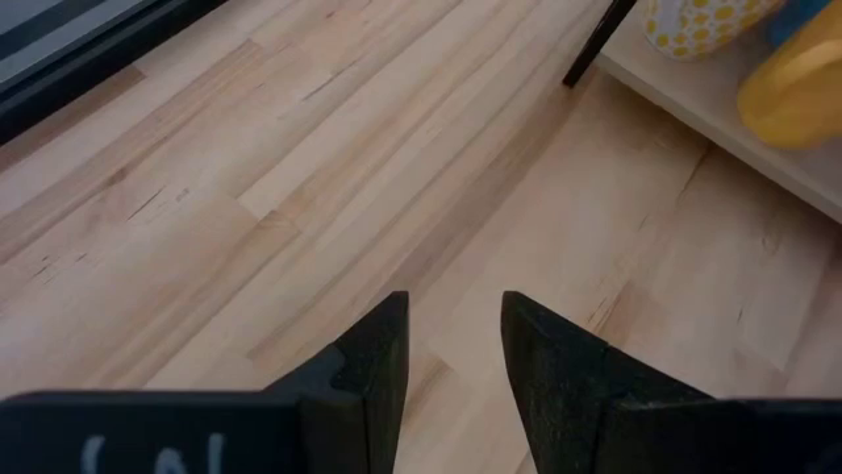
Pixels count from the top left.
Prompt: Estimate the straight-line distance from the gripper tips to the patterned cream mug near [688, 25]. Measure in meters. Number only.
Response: 0.329

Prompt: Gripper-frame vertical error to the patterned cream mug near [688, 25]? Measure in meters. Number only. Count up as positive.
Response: 0.099

